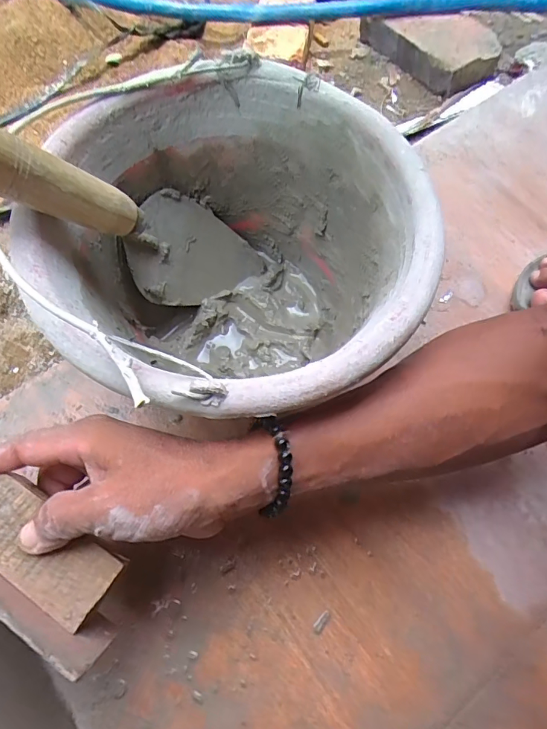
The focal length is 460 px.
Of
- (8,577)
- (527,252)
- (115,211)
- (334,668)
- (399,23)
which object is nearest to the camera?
(8,577)

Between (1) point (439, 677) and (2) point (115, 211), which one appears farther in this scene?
(1) point (439, 677)

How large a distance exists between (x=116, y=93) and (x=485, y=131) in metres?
0.408

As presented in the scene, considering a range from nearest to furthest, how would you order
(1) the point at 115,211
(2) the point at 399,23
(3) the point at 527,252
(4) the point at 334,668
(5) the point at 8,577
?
(5) the point at 8,577, (1) the point at 115,211, (4) the point at 334,668, (3) the point at 527,252, (2) the point at 399,23

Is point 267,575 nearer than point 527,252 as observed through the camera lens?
Yes

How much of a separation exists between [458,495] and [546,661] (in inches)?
4.91

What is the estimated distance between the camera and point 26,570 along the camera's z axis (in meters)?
0.236

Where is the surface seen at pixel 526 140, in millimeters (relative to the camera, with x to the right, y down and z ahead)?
(280, -249, 511)

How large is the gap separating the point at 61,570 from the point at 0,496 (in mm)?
52

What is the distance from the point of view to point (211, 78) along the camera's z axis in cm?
31.3

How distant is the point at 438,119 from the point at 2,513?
586mm

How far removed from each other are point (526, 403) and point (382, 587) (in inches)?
6.81

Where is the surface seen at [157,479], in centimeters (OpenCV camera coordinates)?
(-5.8, 5.8, 22.6)

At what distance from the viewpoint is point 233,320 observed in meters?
0.407

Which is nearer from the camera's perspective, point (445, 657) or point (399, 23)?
point (445, 657)

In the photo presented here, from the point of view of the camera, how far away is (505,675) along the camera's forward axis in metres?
0.323

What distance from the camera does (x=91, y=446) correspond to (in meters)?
0.240

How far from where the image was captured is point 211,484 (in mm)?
233

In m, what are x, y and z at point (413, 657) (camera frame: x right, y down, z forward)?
(0.100, 0.209, 0.324)

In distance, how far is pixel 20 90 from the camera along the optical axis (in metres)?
0.516

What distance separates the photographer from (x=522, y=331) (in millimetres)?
282

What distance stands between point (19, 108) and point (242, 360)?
0.390m

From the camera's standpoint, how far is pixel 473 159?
49.1 cm
